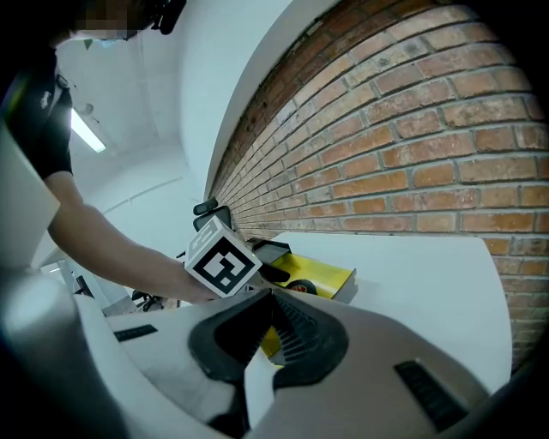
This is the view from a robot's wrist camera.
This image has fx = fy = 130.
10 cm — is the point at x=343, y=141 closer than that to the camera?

no

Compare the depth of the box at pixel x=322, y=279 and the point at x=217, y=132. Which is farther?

point at x=217, y=132

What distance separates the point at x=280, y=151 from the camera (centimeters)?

52.4

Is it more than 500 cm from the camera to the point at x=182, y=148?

no

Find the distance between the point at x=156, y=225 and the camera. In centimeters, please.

202.7

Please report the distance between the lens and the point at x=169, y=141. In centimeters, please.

211.6

